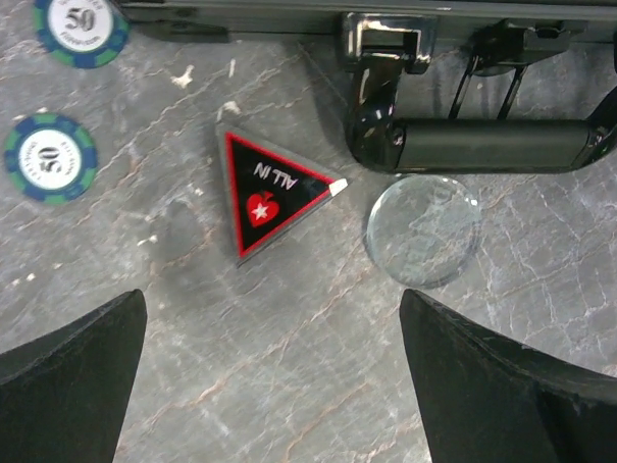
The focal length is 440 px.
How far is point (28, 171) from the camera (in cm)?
19.8
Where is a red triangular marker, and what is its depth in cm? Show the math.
Pixel: (281, 186)
Opposite edges: (221, 124), (294, 223)
Apparent size = sqrt((294 - 221)**2 + (223 - 124)**2) = 123 px
Physical size ~ 5.6 cm
Distance from the camera = focal length * physical size / apparent size = 440 * 5.6 / 123 = 20.0 cm
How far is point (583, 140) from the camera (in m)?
0.201
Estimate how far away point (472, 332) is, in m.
0.103
